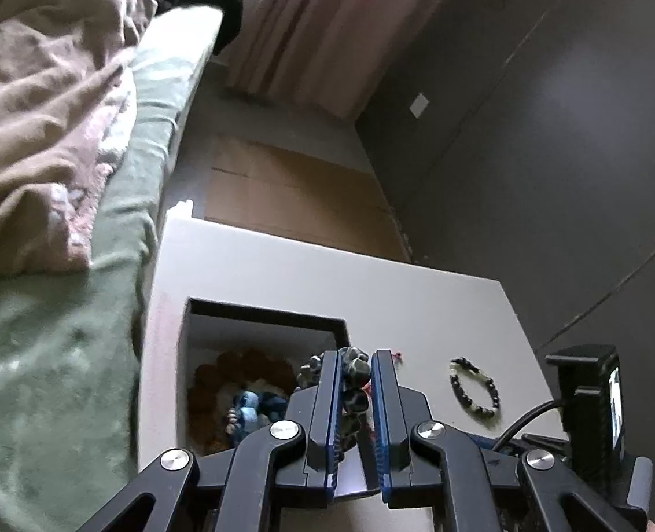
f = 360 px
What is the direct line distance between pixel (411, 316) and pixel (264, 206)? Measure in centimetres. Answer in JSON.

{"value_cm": 78.6}

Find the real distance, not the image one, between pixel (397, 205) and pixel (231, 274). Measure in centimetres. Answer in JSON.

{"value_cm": 109.6}

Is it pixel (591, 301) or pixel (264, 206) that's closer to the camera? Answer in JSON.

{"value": "pixel (591, 301)"}

